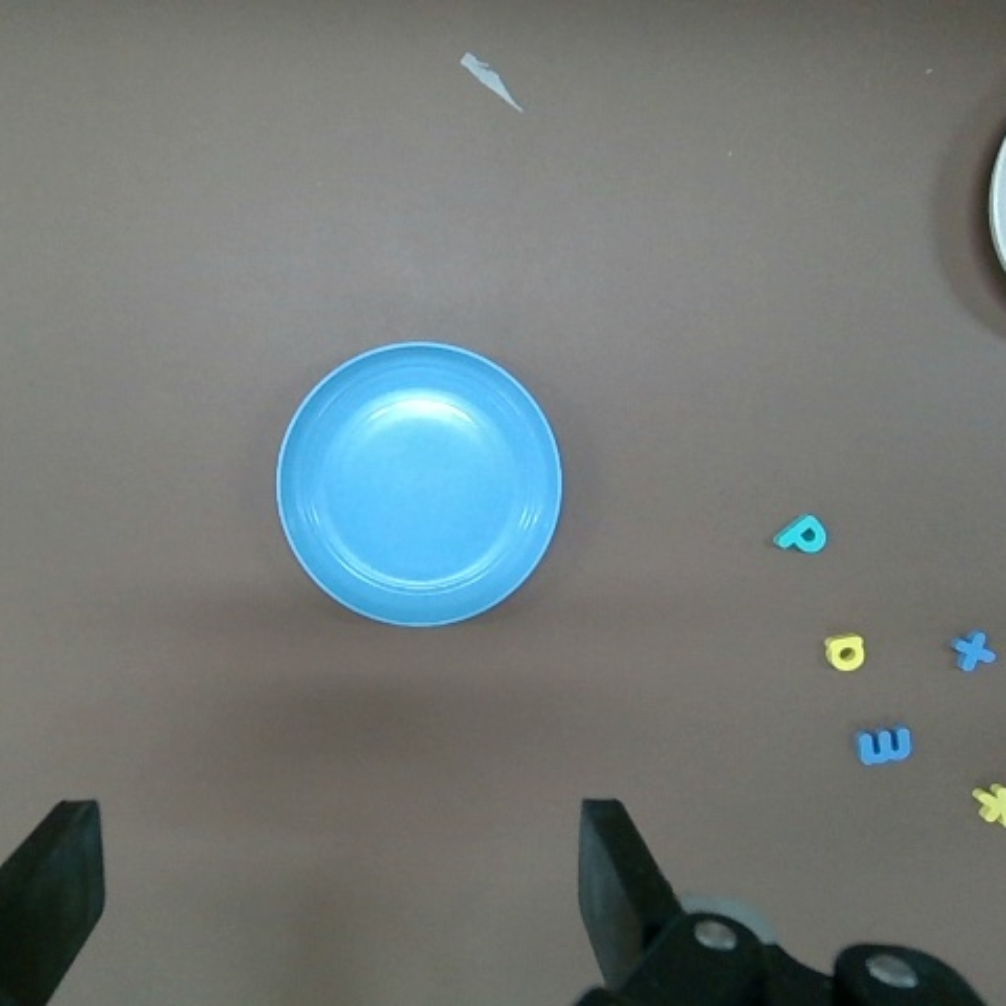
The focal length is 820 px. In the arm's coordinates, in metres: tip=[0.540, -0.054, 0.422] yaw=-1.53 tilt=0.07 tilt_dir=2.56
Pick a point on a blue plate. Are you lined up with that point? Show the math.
Blue plate: at (418, 472)
Spot straight below the gripper: (405, 511)
Gap right in the image ≈ 0.009 m
Gap up in the image ≈ 0.028 m
Image right, in the arm's axes = (cos(yaw), sin(yaw)) = (cos(-1.53), sin(-1.53)) = (0.041, -0.999)
Image up, in the arm's axes = (-sin(yaw), cos(yaw)) = (0.999, 0.041)
Move = gap right × image right + gap up × image up = 0.009 × (0.041, -0.999) + 0.028 × (0.999, 0.041) = (0.028, -0.008) m
Goal = tip + move = (0.540, -0.054) + (0.028, -0.008) = (0.568, -0.062) m
Distance to move = √(0.028² + (-0.008)²) = 0.029 m
Lined up (within 0.02 m)? 0.029 ≥ 0.02, so no
